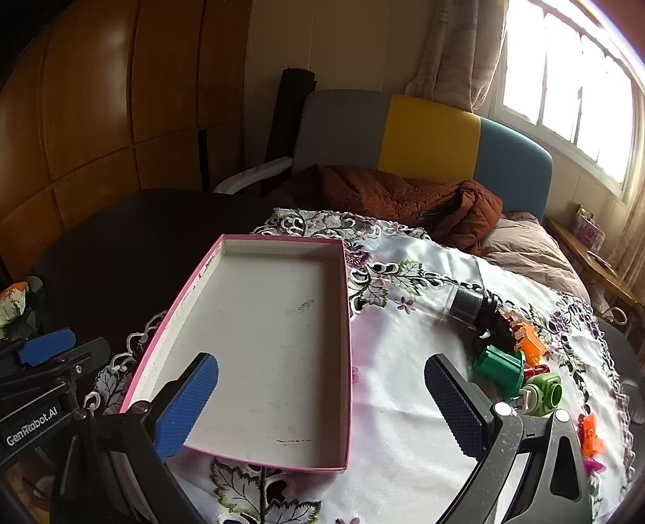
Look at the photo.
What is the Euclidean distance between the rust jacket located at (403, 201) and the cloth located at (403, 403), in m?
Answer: 0.614 meters
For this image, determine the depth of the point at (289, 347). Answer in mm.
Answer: 241 millimeters
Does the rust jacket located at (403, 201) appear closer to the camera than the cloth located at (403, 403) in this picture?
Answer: no
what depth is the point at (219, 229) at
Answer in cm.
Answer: 43.7 centimeters
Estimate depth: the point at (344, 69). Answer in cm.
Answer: 88.7 centimeters
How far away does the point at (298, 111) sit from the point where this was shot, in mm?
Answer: 958 millimeters
